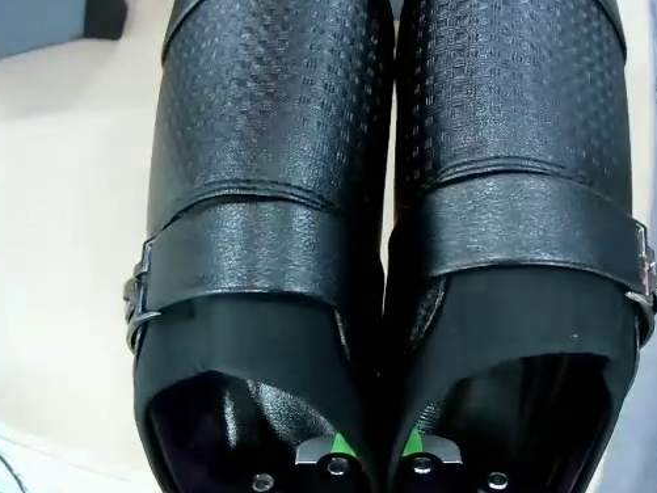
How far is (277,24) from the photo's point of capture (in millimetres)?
125

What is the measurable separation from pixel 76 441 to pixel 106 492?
0.215 meters

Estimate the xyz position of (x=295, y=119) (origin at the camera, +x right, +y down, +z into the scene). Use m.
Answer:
(-0.009, -0.033, 0.122)

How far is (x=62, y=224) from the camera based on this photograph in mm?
407

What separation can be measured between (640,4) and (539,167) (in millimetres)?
379

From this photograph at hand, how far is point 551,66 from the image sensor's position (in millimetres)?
114

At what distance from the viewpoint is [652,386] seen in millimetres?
1103

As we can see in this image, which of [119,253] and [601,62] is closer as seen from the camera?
[601,62]

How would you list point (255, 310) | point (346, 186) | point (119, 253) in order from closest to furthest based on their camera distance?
point (255, 310) < point (346, 186) < point (119, 253)

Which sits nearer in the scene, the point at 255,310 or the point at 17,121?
the point at 255,310

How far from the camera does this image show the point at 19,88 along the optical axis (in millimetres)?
416

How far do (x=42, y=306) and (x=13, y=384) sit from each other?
106 mm

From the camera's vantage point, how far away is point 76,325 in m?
0.406

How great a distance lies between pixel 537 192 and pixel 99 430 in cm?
45.1

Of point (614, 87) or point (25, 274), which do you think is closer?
point (614, 87)

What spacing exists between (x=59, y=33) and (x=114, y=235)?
0.189 metres

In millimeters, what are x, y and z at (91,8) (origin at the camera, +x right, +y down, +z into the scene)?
(-206, -207, 339)

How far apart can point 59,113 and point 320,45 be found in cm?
39.2

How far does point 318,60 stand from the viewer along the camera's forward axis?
0.126m

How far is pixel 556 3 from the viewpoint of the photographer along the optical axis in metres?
0.116

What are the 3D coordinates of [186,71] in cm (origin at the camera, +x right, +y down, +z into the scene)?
(-4.2, -5.2, 13.0)

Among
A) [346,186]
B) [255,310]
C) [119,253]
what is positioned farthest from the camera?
[119,253]

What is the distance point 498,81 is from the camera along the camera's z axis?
11.5 cm
